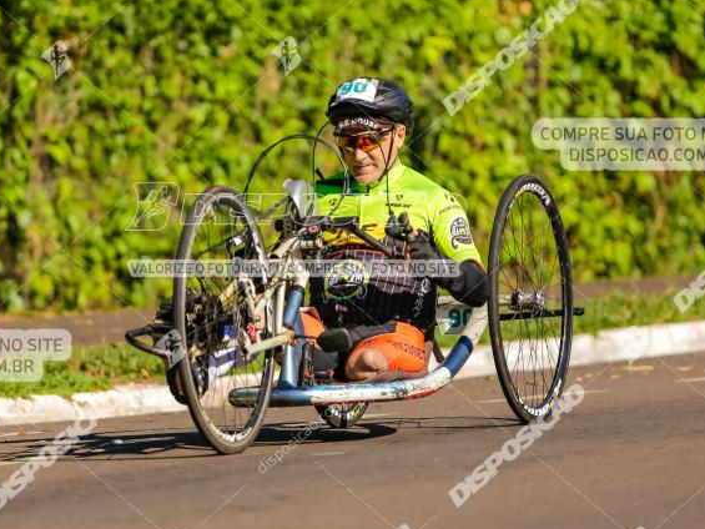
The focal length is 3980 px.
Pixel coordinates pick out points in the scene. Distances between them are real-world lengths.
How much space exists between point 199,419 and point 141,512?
1907mm

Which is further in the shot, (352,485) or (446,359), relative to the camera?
(446,359)

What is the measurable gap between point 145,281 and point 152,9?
6.84ft

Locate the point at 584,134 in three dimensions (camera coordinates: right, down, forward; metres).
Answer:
(1.98, -1.11, 34.00)

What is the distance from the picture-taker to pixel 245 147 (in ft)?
101

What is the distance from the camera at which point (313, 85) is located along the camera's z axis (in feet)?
102

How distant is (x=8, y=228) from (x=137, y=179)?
1.07 m

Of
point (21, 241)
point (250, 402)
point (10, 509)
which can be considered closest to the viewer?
point (10, 509)

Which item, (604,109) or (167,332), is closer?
(167,332)

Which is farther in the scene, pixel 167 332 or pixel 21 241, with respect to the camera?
pixel 21 241

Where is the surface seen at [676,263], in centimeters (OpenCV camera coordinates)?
(288, -1, 3536)

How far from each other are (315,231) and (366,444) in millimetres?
1134

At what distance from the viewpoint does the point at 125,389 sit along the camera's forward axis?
22.7 metres

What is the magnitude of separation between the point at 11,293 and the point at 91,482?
14139 millimetres

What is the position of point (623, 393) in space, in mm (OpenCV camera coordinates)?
(1516, 723, 22306)

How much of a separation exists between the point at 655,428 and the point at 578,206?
1538 cm

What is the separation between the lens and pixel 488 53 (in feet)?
107

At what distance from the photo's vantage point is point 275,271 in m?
16.8

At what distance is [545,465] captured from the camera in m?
16.2

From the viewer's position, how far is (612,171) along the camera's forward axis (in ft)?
113

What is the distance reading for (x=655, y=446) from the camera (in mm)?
17397

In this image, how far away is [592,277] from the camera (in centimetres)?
3469

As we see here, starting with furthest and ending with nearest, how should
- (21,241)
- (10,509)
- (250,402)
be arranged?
(21,241)
(250,402)
(10,509)
